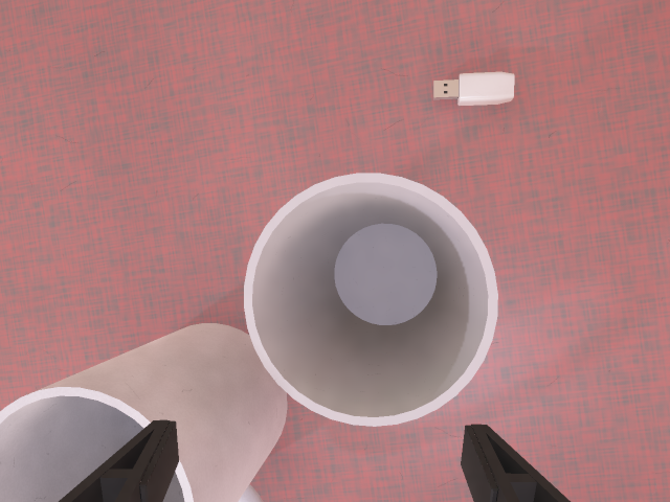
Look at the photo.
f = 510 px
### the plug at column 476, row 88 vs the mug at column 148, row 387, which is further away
the plug

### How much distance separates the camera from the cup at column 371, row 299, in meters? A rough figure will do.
0.26 meters

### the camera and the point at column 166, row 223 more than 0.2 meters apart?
yes

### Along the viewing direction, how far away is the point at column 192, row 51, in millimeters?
274 millimeters

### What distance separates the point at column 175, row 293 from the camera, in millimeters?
282 millimeters

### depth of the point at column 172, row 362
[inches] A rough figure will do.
8 inches

